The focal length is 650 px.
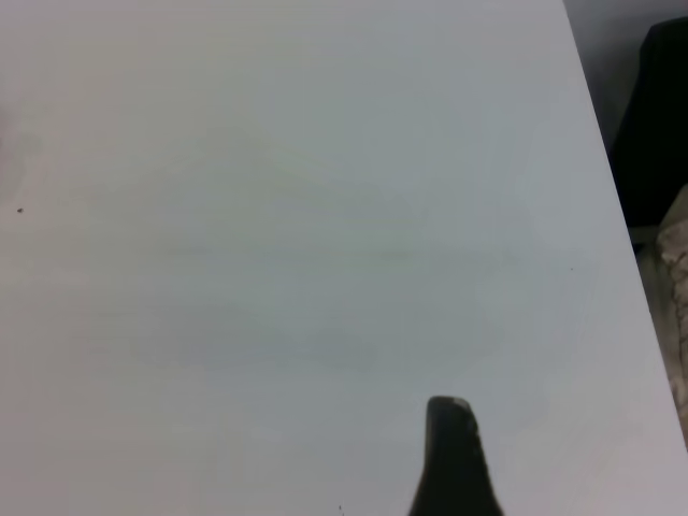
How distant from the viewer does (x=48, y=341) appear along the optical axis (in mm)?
487

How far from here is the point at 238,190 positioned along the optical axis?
1.847ft

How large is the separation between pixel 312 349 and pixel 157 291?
130 mm

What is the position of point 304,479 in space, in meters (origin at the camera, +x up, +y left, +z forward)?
(-0.147, 0.023, 0.447)

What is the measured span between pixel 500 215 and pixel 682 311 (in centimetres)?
31.3

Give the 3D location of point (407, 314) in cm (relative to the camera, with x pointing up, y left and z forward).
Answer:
(-4.0, -5.5, 51.4)

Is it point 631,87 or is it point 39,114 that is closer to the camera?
point 39,114

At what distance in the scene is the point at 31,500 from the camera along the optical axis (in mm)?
431

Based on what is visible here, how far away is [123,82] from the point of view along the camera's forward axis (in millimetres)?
614

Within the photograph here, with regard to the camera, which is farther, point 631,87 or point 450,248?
point 631,87

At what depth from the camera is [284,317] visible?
1.663 ft

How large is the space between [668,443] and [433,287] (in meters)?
0.20

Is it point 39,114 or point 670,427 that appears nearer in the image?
point 670,427

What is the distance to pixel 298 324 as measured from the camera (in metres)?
0.50

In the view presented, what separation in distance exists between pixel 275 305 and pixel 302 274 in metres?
0.04

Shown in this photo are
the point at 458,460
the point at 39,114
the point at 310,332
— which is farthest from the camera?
the point at 39,114

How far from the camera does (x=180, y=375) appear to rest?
47.9cm

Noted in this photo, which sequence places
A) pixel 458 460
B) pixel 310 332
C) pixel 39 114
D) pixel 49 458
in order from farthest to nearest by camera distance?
pixel 39 114, pixel 310 332, pixel 49 458, pixel 458 460

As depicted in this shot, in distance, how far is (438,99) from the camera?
626 millimetres

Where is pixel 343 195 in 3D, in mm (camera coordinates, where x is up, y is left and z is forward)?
(60, -5, 567)

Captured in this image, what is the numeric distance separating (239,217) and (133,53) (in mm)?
216

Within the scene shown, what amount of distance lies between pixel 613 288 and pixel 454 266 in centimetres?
12.9

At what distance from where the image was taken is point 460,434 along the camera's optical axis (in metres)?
0.11
